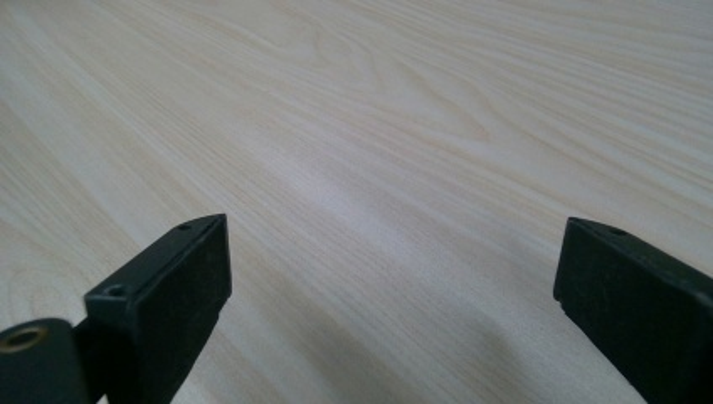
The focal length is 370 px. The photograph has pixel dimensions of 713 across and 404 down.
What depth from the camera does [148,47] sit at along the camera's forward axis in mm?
217

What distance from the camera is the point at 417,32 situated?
0.210 meters

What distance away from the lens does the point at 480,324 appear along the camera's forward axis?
0.121m

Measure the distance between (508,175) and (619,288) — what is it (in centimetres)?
8.6

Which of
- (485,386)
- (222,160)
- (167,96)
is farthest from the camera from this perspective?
(167,96)

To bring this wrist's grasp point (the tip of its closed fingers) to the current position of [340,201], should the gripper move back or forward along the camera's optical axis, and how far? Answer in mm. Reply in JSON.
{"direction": "forward", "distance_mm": 38}

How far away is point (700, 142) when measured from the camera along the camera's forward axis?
0.513 ft

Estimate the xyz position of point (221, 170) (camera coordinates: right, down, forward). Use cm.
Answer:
(-6.0, -1.4, 16.2)

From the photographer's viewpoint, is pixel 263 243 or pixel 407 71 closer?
pixel 263 243

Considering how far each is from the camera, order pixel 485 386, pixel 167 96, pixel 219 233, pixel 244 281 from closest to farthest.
pixel 219 233
pixel 485 386
pixel 244 281
pixel 167 96

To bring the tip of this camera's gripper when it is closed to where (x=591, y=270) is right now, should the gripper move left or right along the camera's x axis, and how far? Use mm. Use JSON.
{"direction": "right", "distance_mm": 43}

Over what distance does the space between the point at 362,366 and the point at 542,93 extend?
152 mm

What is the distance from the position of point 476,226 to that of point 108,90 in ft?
0.662

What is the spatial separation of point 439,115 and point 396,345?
10.7 centimetres

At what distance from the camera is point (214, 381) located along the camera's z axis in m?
0.115

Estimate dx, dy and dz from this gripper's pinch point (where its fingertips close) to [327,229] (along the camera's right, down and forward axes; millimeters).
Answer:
(-20, 4, 31)

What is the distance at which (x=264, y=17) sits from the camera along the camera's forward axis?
0.227m

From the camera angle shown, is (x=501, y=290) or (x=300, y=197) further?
(x=300, y=197)

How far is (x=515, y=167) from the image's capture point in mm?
155

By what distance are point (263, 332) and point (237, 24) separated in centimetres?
18.9

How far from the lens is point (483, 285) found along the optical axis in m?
0.128

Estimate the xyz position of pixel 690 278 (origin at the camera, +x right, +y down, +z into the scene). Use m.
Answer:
(0.058, 0.013, 0.063)

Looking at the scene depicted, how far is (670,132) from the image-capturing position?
160 millimetres

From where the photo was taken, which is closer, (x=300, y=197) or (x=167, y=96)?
(x=300, y=197)

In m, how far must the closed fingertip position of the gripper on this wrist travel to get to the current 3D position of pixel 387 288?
0.029

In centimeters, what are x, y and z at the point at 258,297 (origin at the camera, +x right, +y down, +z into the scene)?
(-3.5, 3.4, 13.0)
